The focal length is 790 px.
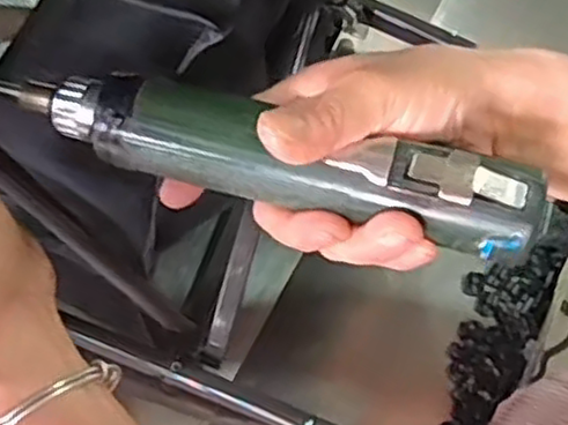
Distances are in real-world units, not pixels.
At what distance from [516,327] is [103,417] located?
38.1cm

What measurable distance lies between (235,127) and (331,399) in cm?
54.8

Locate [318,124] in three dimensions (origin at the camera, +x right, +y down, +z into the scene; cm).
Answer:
(1.2, -3.1, 27.4)

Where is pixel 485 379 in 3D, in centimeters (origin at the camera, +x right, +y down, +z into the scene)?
(15.5, 12.9, 60.4)

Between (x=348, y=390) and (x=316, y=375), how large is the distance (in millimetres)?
36

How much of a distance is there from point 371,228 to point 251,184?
0.053m

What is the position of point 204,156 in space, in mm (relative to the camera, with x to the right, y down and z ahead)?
(-32, -23, 322)

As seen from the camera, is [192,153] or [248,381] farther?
[248,381]

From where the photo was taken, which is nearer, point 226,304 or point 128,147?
point 128,147

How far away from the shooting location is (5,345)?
34.2cm

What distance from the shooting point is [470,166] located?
0.940 ft

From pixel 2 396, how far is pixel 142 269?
0.246m

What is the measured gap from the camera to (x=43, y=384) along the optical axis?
0.344 meters

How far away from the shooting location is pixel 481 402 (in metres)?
0.596

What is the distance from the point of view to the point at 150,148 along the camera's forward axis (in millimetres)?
325

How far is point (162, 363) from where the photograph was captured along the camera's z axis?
0.567 m

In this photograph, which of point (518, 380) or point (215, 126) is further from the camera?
point (518, 380)

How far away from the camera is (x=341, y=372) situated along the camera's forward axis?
796mm

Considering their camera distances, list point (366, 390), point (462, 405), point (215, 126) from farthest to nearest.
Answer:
point (366, 390) > point (462, 405) > point (215, 126)

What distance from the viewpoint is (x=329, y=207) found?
31.1 centimetres

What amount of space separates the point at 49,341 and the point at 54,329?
0.039 feet

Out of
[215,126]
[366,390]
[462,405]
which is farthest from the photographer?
[366,390]

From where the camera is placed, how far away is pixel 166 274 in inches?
26.31
